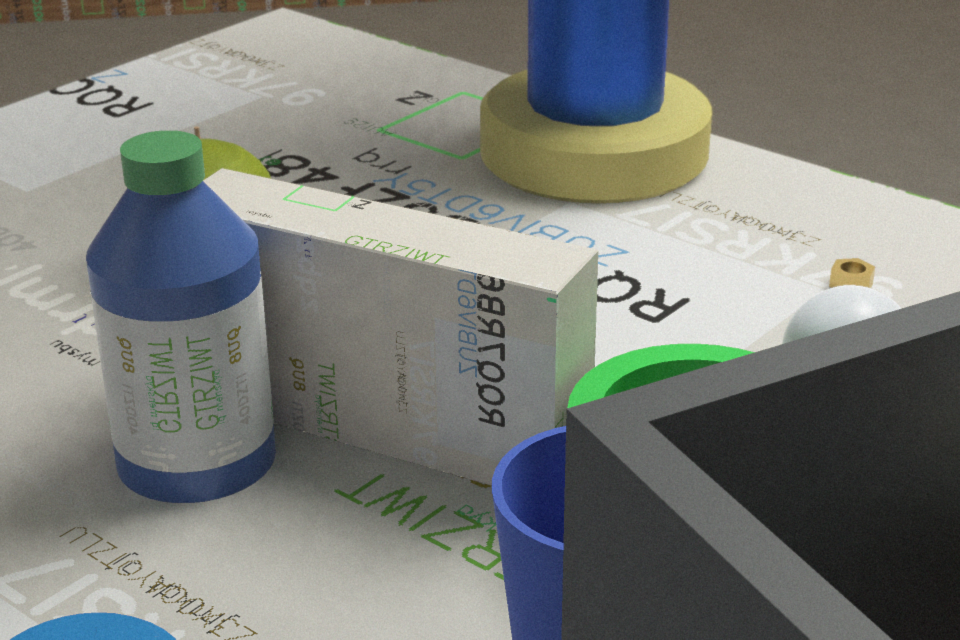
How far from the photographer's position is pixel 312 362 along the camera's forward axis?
0.665m

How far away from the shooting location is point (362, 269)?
0.630m

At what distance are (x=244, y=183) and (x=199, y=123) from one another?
12.42 inches

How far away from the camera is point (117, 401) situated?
24.81 inches

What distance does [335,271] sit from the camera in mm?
637

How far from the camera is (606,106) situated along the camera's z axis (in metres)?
0.875

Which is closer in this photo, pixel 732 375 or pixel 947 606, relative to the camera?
pixel 732 375

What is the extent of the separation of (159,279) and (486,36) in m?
2.628

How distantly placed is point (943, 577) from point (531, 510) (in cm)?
12.6

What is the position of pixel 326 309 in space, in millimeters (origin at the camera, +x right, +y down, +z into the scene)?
(-61, -4, 648)

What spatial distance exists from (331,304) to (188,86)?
0.430 meters

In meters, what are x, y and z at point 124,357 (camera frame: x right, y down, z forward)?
(-0.135, 0.014, 0.615)

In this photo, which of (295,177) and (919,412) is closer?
(919,412)

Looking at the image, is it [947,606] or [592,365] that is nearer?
[947,606]

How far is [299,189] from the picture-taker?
0.671 m

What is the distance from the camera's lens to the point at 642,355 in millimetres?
641

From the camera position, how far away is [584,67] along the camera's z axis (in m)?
0.864
